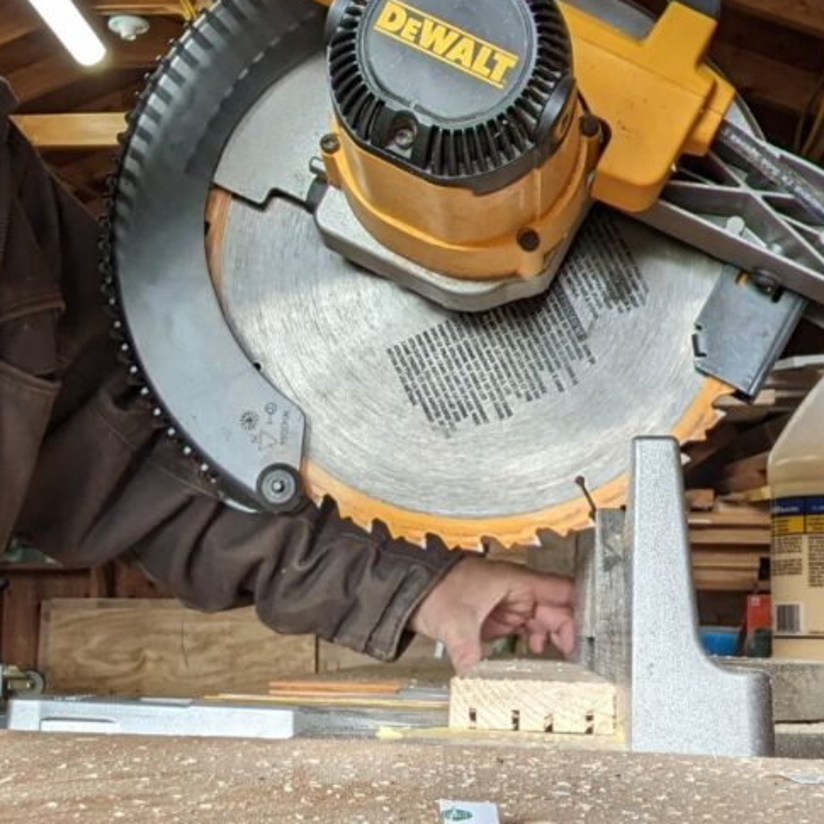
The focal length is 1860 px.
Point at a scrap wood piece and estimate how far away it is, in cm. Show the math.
Location: (532, 699)
Edge pixels: (449, 695), (614, 702)
Span in pixels = √((614 - 449)² + (702 - 695)²) = 165 px
True span ≈ 8.6 cm
Distance = focal length × true span / span in pixels = 1860 × 8.6 / 165 = 96.9 cm
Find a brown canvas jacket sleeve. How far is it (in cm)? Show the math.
Location: (169, 498)
Edge pixels: (16, 146), (393, 656)
Span in pixels = √((393 - 16)² + (656 - 146)²) = 634 px
True span ≈ 44.8 cm
Distance = focal length × true span / span in pixels = 1860 × 44.8 / 634 = 131.4 cm
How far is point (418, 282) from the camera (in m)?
1.022
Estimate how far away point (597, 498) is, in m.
1.008
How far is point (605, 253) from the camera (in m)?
1.035
